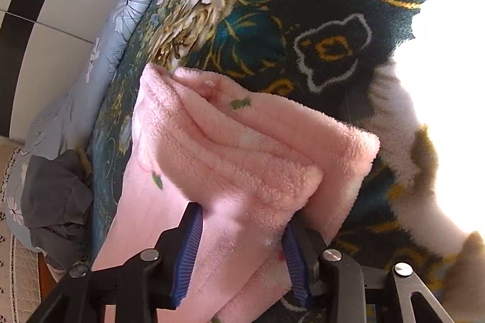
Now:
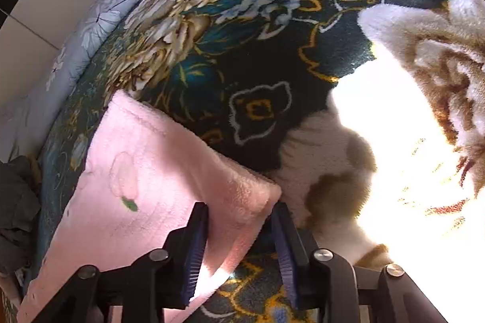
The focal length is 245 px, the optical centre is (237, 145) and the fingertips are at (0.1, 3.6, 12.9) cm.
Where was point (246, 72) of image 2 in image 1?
[306, 12]
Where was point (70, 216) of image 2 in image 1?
[120, 205]
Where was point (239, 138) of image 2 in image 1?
[314, 85]
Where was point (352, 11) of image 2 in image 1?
out of view
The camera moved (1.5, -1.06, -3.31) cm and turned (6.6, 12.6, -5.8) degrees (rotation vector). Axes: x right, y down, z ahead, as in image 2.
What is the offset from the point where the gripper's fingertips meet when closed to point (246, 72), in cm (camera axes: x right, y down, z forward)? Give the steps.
In image 1: (306, 12)
Lens distortion: too large to triangulate
Estimated depth ≈ 19.8 cm
Right of the camera ≈ 0.8 cm
Down from the camera ≈ -6.1 cm
Offset = (right, down, depth) - fingertips = (0.8, -6.1, 19.8) - (0.1, 3.6, 12.9) = (0.7, -9.7, 6.9) cm
If I closed now, would that point be between the fingertips? no
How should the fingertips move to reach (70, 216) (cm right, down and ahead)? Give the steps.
In image 1: (120, 205)
Lens distortion: too large to triangulate
Estimated depth ≈ 21.7 cm
Right of the camera ≈ -18.6 cm
Down from the camera ≈ 7.9 cm
Offset = (right, down, depth) - fingertips = (-18.6, 7.9, 21.7) - (0.1, 3.6, 12.9) = (-18.7, 4.3, 8.8) cm
If I closed now, would that point be between the fingertips? no
